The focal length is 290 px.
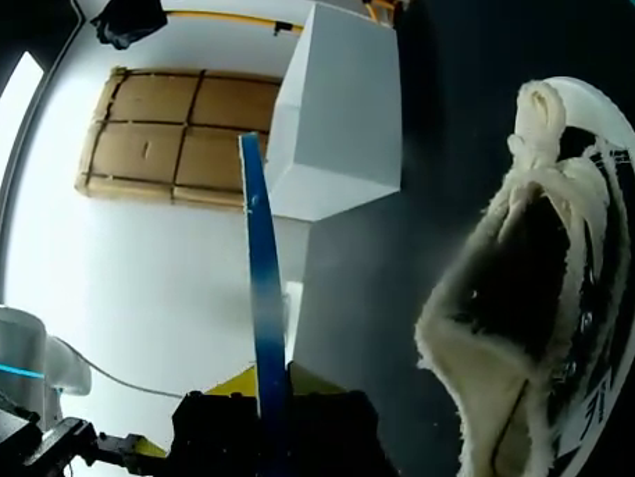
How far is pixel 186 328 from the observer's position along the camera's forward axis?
1392 millimetres

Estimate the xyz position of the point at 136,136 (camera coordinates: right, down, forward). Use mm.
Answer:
(-944, -570, 1292)

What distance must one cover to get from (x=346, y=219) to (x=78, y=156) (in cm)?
172.2

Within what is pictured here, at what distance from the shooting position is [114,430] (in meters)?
1.165

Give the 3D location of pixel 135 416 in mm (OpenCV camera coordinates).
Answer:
(-1027, 1031, 1224)

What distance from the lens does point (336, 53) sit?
349 mm

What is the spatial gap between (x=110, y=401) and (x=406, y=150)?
1865 millimetres

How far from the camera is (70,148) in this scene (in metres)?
1.269

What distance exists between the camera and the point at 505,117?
0.199m

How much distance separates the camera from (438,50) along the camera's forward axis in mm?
289

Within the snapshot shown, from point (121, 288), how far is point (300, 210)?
1.279 metres

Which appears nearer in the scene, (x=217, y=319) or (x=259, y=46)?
(x=217, y=319)

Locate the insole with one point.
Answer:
(266,349)

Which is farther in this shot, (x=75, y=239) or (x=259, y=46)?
(x=259, y=46)

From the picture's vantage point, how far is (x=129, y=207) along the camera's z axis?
1361 mm

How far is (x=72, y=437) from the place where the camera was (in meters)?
0.115

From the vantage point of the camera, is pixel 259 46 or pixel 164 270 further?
pixel 259 46

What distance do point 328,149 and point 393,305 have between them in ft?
0.648
